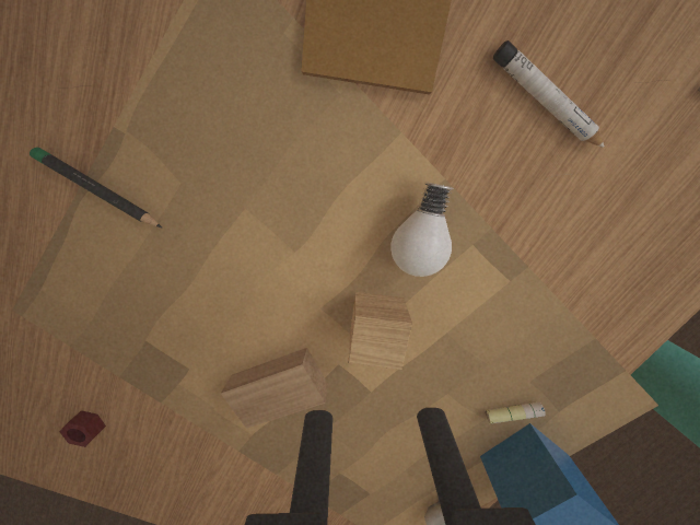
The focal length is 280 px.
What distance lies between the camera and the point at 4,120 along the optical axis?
0.175m

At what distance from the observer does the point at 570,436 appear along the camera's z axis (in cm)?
24.7

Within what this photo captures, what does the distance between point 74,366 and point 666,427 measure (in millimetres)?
1877

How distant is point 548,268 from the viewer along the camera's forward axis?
0.196 m

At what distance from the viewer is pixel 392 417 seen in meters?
0.246

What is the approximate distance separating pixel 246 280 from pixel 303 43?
15.3 cm

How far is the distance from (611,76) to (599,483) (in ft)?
6.082

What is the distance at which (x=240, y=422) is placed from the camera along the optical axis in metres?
0.254

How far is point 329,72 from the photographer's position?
0.512 ft

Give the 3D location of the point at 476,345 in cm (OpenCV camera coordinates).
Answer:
(9.9, 6.5, 21.9)

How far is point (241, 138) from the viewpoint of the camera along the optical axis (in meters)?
0.174

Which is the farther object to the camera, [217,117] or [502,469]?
[502,469]

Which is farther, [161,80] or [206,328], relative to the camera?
[206,328]

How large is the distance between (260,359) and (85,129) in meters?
0.196

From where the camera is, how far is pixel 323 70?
156mm

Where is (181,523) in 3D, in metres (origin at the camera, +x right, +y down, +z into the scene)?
(-0.186, 0.287, 0.306)

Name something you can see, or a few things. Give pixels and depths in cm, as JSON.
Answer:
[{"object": "block", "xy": [543, 481], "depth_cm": 21.0}, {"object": "nut", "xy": [85, 424], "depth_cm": 24.5}, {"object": "bulb", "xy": [424, 235], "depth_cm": 15.7}, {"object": "pen", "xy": [547, 93], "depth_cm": 15.3}, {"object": "battery", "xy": [515, 412], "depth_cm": 22.9}, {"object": "tile", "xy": [375, 42], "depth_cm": 15.1}]

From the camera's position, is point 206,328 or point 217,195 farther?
point 206,328
